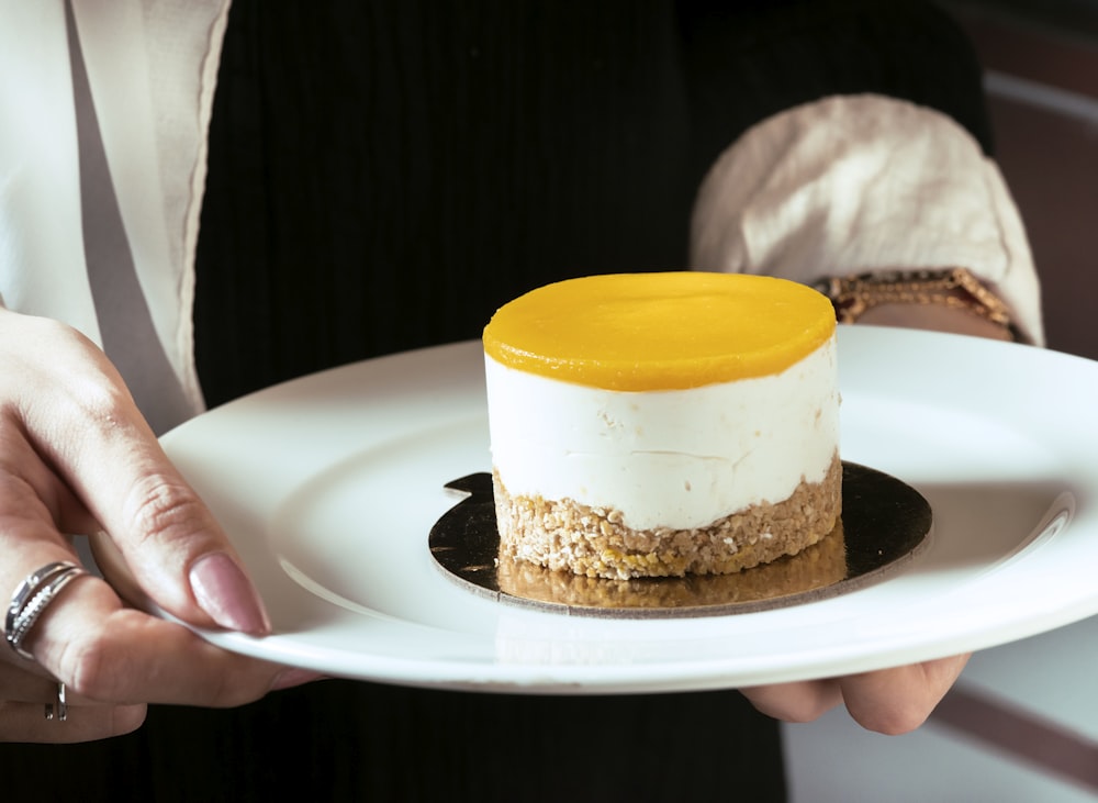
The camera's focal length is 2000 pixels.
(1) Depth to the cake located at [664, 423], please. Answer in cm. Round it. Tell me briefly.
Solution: The depth is 44 centimeters.
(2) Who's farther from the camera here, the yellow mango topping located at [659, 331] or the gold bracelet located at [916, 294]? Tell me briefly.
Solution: That would be the gold bracelet.
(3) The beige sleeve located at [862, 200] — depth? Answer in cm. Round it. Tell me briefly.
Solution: About 64 centimeters from the camera.
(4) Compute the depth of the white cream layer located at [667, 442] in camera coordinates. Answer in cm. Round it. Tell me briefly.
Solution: Maybe 45 centimeters.
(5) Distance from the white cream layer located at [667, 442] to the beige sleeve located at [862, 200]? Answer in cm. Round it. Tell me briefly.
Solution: Around 22 centimeters.
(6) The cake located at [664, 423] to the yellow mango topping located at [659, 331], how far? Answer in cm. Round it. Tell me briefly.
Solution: 2 centimeters or so.
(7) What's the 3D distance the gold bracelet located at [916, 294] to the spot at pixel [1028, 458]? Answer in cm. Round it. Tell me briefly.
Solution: Just about 14 centimeters.
